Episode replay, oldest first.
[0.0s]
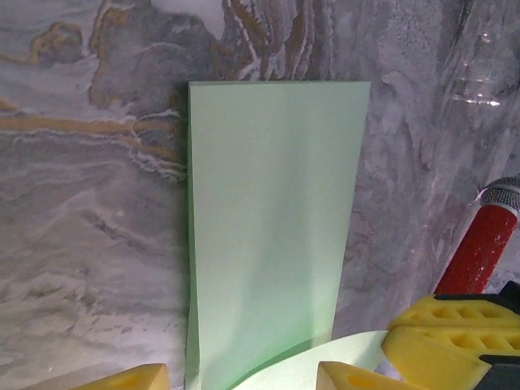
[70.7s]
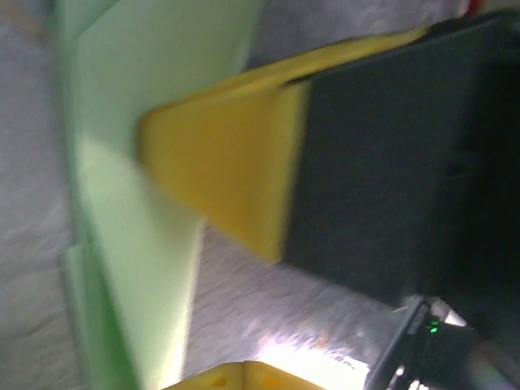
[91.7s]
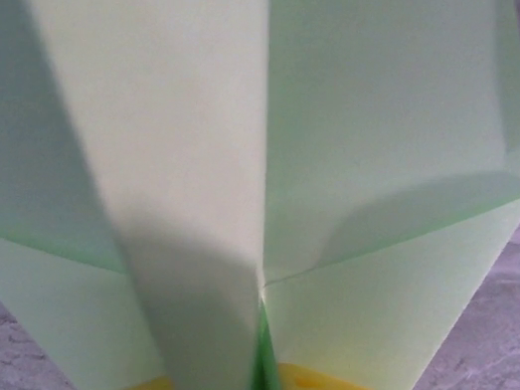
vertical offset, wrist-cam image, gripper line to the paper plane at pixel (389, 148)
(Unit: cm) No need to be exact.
Up by 5 centimeters.
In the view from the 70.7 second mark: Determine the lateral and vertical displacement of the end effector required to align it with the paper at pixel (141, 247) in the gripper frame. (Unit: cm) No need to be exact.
Left by 3 centimeters, then up by 3 centimeters.
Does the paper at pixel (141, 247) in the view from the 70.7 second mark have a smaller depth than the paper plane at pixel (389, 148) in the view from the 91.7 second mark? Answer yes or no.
No.
